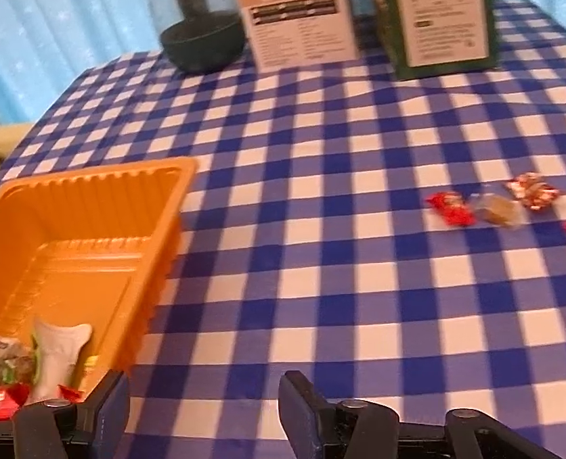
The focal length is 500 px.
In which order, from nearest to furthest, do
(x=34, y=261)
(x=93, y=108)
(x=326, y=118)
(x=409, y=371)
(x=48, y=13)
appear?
(x=409, y=371), (x=34, y=261), (x=326, y=118), (x=93, y=108), (x=48, y=13)

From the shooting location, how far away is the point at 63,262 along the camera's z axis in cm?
44.4

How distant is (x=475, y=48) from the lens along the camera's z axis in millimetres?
522

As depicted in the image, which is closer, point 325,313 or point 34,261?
point 325,313

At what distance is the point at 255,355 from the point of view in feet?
1.084

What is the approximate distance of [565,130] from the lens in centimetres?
42.9

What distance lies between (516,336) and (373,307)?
10.1cm

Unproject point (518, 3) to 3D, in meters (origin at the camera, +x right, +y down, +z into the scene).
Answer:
(0.389, -0.362, 0.694)

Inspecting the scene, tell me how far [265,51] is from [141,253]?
1.122ft

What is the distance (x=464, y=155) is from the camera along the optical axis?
17.20 inches

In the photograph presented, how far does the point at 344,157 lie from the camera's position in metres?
0.467

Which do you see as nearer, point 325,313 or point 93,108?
point 325,313

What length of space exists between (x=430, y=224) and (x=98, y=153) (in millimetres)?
399

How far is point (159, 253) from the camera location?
332 millimetres

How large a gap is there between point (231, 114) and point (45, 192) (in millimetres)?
236

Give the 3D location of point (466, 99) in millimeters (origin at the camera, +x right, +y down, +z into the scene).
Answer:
(193, -135, 492)

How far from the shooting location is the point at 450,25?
1.663 feet

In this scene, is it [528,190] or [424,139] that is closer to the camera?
[528,190]

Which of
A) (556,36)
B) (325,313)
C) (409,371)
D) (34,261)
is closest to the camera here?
(409,371)

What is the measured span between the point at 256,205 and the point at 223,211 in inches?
1.23

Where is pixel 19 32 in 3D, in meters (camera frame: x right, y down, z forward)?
(-0.673, -0.540, 1.139)

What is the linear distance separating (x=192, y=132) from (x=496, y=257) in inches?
14.20

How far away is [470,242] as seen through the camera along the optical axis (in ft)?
1.193
